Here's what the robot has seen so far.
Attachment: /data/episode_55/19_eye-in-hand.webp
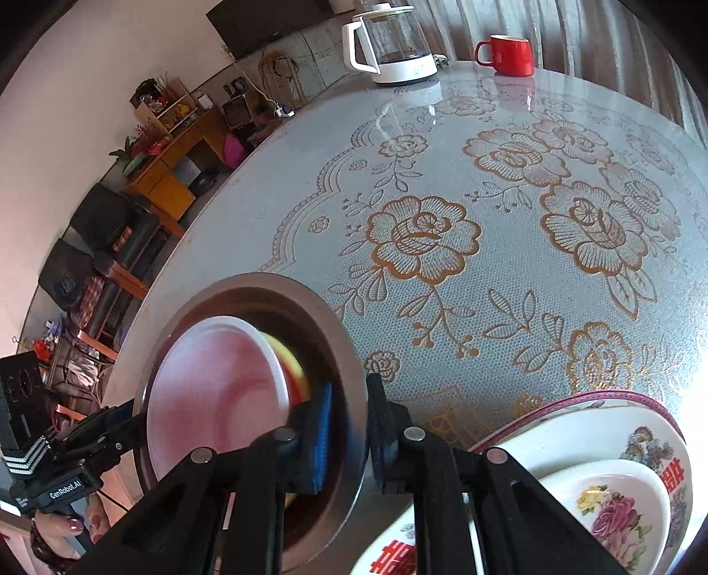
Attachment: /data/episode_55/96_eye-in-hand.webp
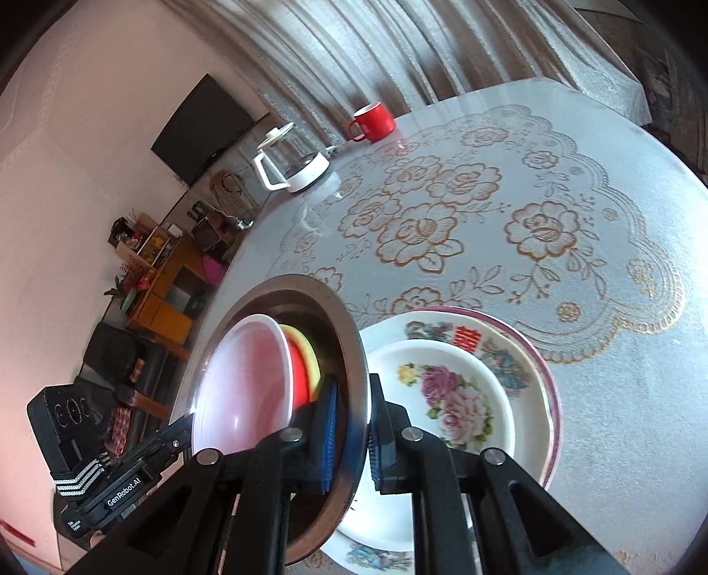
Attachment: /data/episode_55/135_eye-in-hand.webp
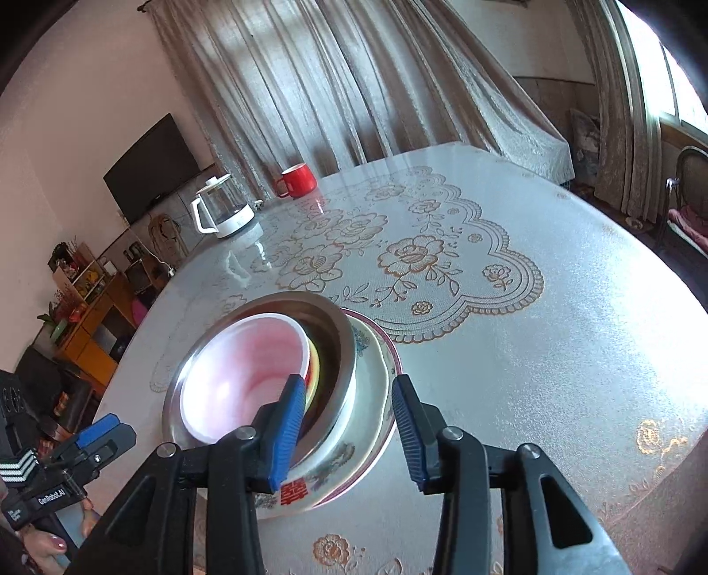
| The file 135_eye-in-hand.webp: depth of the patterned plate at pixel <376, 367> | 191 mm |
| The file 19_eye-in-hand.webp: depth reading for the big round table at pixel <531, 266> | 153 mm |
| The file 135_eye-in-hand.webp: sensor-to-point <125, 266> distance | 2169 mm |
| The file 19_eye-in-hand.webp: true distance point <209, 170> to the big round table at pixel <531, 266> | 3243 mm |
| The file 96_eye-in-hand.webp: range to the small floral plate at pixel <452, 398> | 178 mm |
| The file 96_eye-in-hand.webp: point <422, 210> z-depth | 346 mm |
